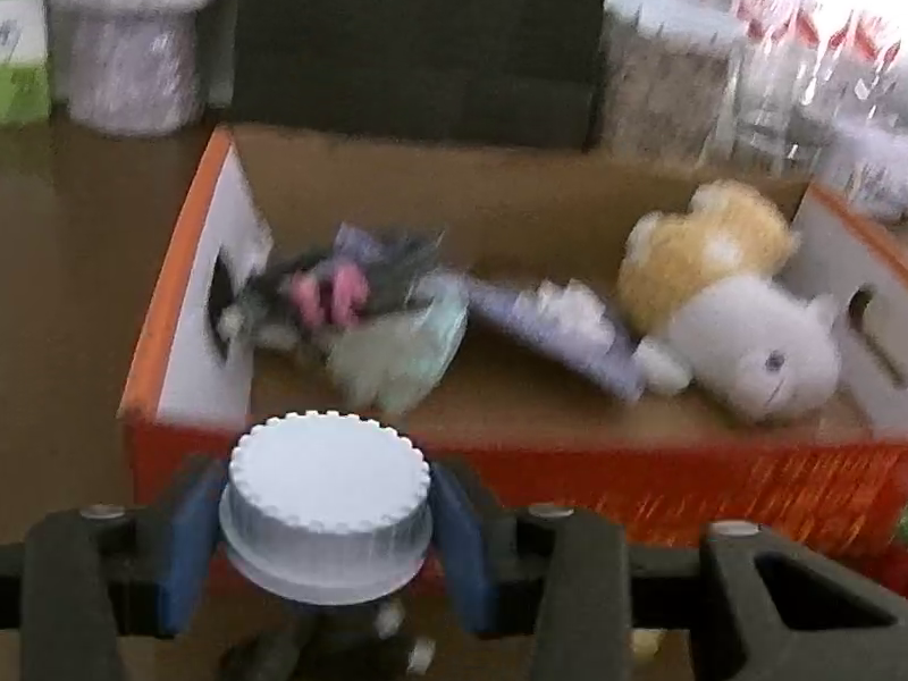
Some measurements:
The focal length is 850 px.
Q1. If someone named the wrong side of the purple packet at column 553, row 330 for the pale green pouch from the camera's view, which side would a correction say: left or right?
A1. left

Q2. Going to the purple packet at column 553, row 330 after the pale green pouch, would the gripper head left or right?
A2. right

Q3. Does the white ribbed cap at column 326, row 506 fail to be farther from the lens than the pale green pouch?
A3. yes

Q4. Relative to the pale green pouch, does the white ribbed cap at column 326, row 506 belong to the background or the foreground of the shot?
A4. the foreground

